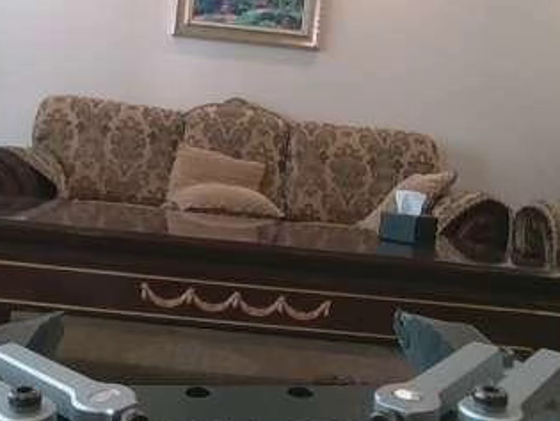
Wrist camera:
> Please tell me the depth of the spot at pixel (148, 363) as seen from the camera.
Relative to the camera, the spot at pixel (148, 363) sits at a depth of 236 cm.
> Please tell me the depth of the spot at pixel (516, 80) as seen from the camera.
Relative to the camera, the spot at pixel (516, 80) sits at a depth of 401 cm.
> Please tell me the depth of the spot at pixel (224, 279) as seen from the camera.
Relative to the camera, the spot at pixel (224, 279) sits at a depth of 169 cm.
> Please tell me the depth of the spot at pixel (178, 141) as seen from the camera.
Relative to the camera, the spot at pixel (178, 141) sits at a depth of 351 cm.
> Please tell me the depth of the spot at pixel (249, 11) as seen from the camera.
Relative to the camera, the spot at pixel (249, 11) sits at a depth of 380 cm.
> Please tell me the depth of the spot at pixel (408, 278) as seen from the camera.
Relative to the camera, the spot at pixel (408, 278) sits at a depth of 174 cm.
